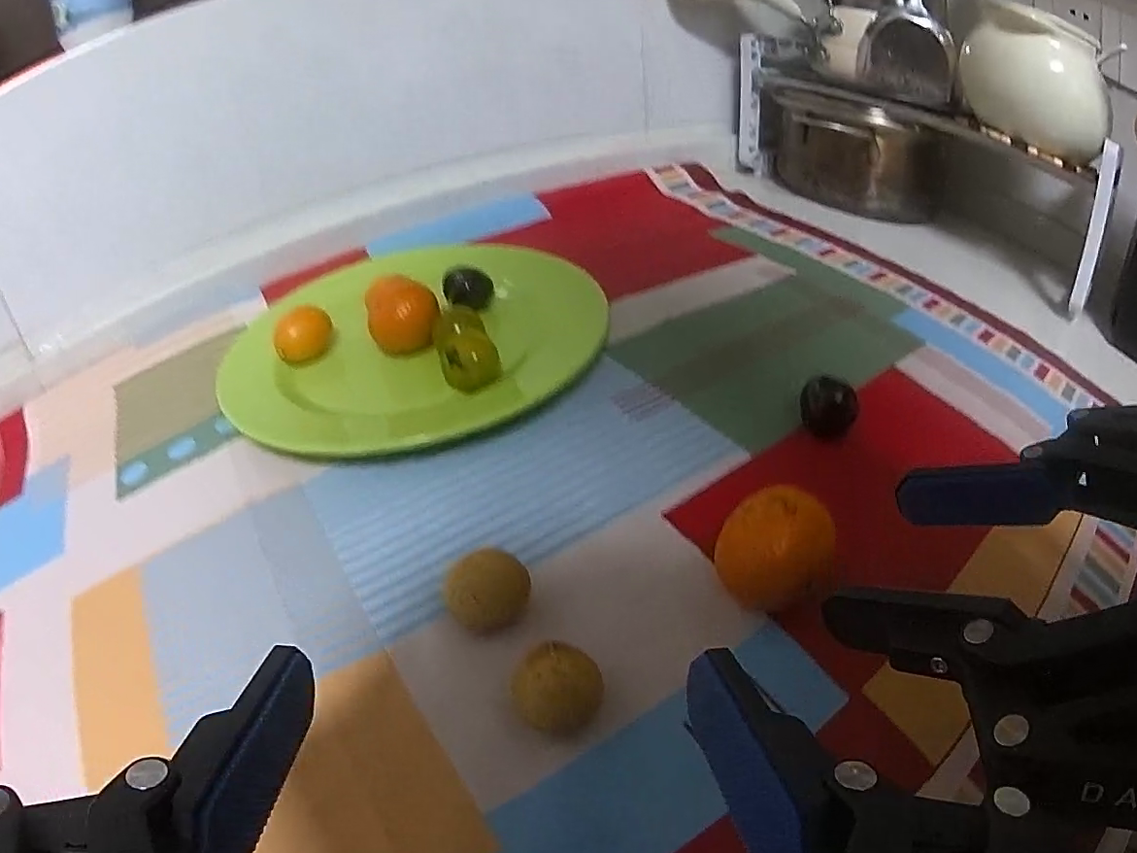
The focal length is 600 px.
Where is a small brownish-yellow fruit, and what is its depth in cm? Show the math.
Location: (557, 687)
Endpoints: (516, 668), (597, 709)
Size in the image = sqrt((597 - 516)^2 + (709 - 668)^2) = 91 px
Actual size: about 2.5 cm
Distance = focal length * actual size / size in the image = 600 * 2.5 / 91 = 16.5 cm
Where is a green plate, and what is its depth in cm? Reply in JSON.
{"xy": [358, 402], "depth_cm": 28.9}
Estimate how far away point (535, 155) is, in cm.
45.9
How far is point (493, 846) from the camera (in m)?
0.142
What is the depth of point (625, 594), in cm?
19.7
